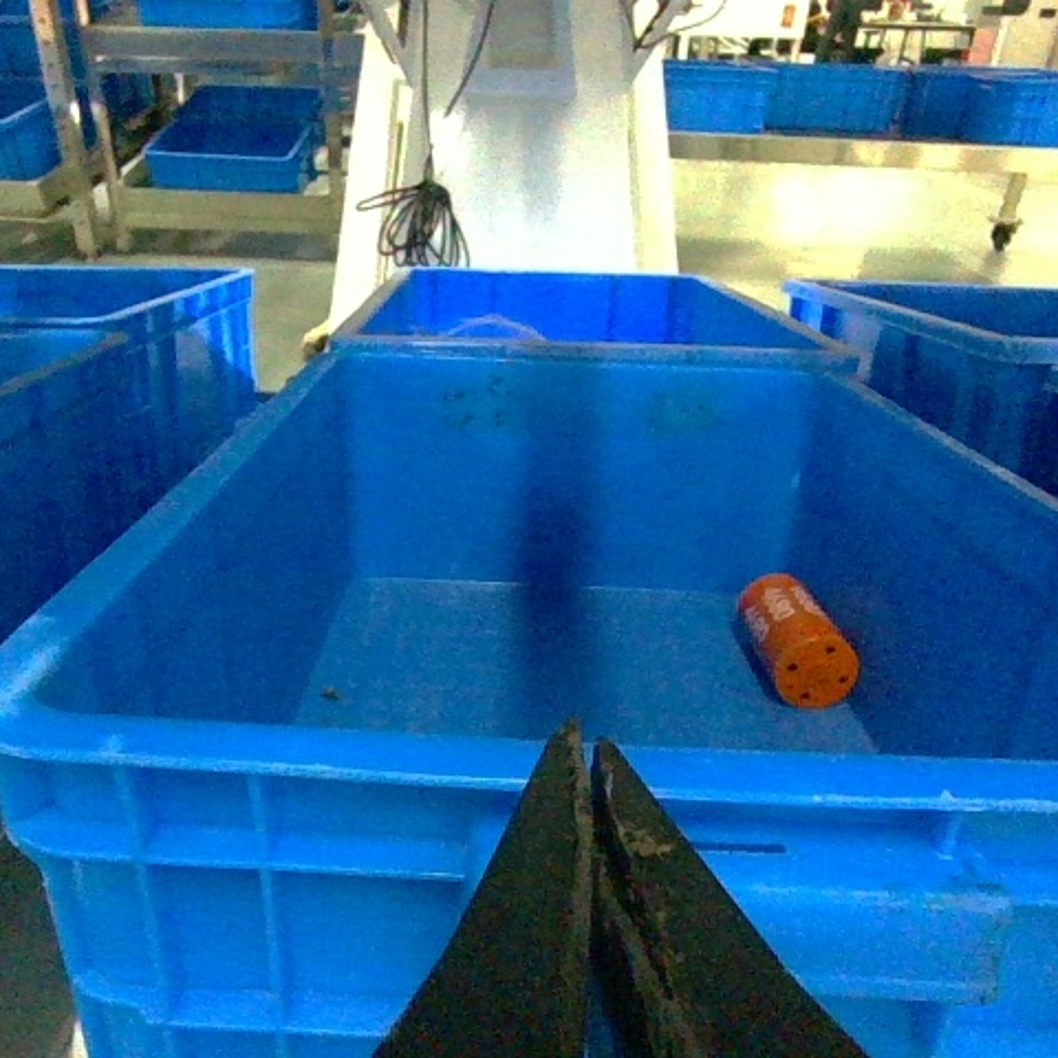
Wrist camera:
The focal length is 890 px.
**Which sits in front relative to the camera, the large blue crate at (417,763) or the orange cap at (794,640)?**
It's the large blue crate.

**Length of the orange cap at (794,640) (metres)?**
Somewhere around 0.086 metres.

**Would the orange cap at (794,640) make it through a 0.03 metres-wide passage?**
no

